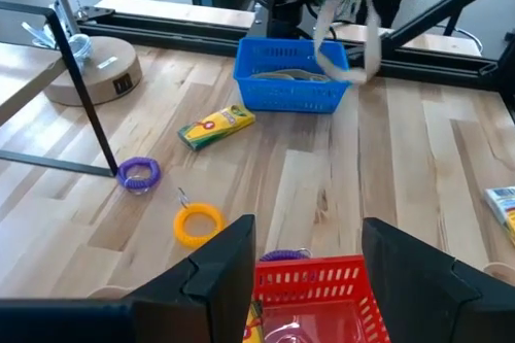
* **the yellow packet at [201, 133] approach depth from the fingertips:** 0.309m
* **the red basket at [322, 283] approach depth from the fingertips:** 0.132m
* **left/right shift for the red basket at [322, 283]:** 0.026m right
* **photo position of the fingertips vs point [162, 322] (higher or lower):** higher
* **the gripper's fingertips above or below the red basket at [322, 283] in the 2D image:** above
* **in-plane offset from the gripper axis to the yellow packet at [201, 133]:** 0.106m left, 0.034m down
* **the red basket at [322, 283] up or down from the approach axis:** down
